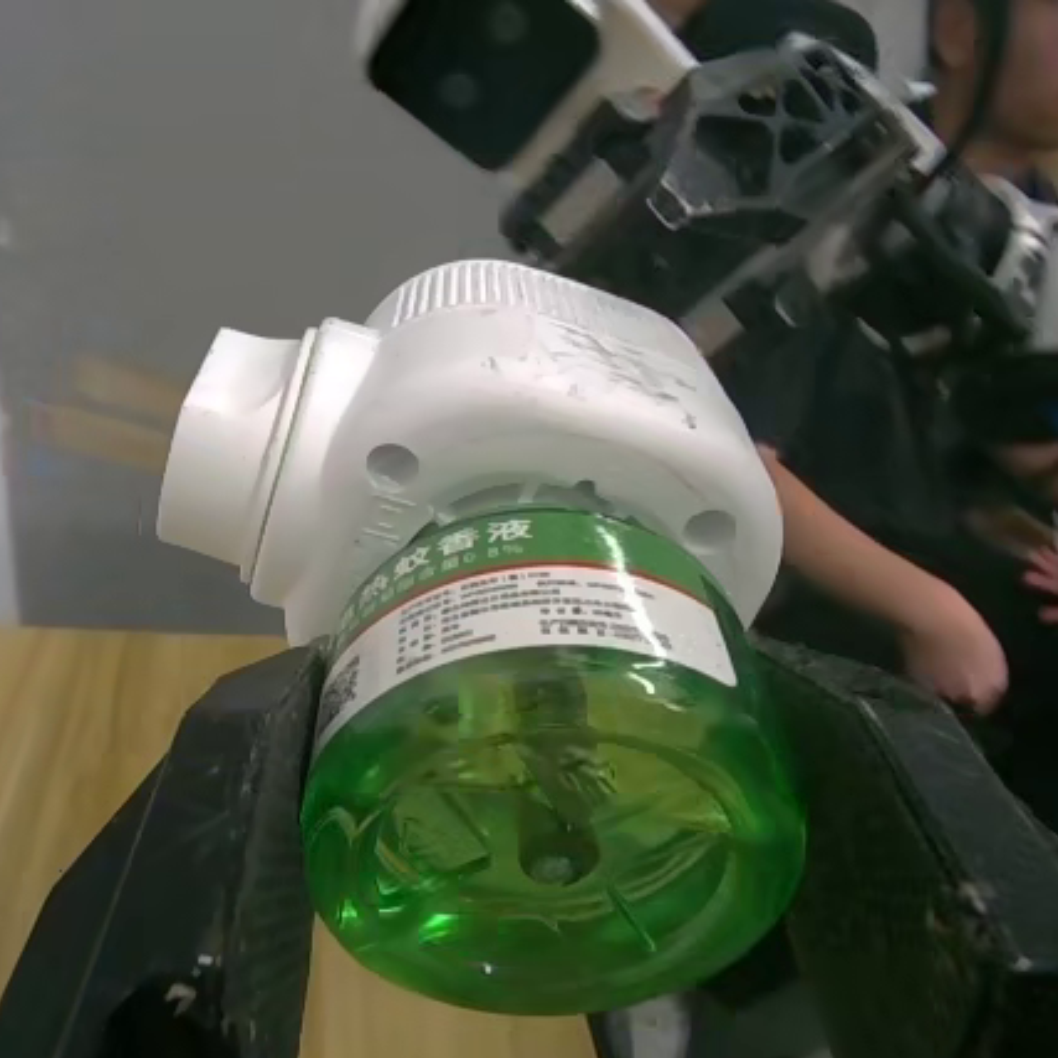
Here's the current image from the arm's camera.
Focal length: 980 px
Guess how far the green liquid bottle at (531, 744) is from the lens.
[A] 3 in [B] 2 in
A
How far is the green liquid bottle at (531, 744) away from the seated person at (1056, 100)?
[A] 89 in [B] 11 in [C] 44 in [D] 21 in
C
